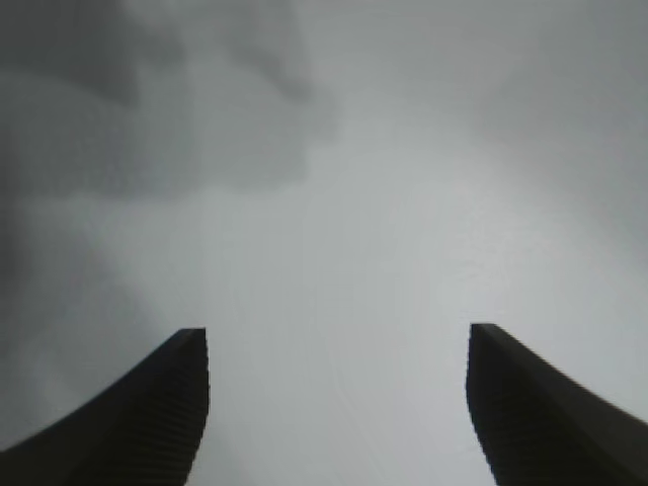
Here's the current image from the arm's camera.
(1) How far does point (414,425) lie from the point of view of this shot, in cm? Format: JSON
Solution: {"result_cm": 27.8}
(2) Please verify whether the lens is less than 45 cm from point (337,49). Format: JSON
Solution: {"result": true}
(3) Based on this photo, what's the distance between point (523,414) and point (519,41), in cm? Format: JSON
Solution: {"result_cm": 19.0}
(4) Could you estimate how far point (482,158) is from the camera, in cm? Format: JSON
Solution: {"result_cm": 24.3}
